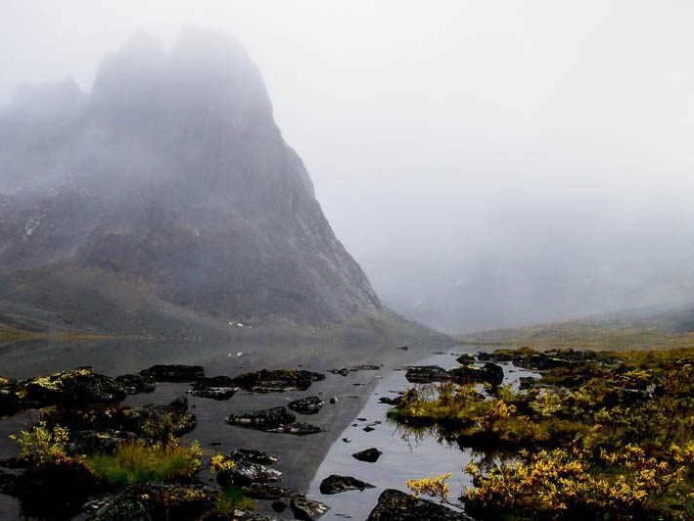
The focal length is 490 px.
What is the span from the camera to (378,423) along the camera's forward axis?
2780cm

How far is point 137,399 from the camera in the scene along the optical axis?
31567 millimetres

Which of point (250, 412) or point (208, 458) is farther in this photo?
point (250, 412)

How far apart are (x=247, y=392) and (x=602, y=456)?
86.5 ft

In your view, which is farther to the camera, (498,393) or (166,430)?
(498,393)

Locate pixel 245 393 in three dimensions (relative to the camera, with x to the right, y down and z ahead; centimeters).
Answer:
(-783, 1021, 3752)

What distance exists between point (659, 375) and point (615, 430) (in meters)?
25.6

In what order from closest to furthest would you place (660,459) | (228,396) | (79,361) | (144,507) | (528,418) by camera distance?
(144,507) < (660,459) < (528,418) < (228,396) < (79,361)

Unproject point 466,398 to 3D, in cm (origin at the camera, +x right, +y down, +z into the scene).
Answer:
(766, 890, 3204)

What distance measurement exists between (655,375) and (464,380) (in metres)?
16.2

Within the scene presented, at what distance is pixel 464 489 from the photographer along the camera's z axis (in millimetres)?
16061

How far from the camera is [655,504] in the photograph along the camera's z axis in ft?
46.1

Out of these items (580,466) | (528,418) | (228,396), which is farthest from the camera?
(228,396)

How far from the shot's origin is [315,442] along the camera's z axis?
22593mm

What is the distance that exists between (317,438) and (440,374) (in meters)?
35.4

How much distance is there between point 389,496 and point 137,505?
6577 mm

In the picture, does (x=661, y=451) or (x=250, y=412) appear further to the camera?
(x=250, y=412)

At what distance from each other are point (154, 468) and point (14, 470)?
4.61 metres

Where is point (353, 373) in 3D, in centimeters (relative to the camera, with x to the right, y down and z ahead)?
(78, 1382, 5998)

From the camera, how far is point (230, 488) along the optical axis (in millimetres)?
14048

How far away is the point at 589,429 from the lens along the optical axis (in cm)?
2231

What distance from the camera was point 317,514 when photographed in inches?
544

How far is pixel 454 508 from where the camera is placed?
14302mm
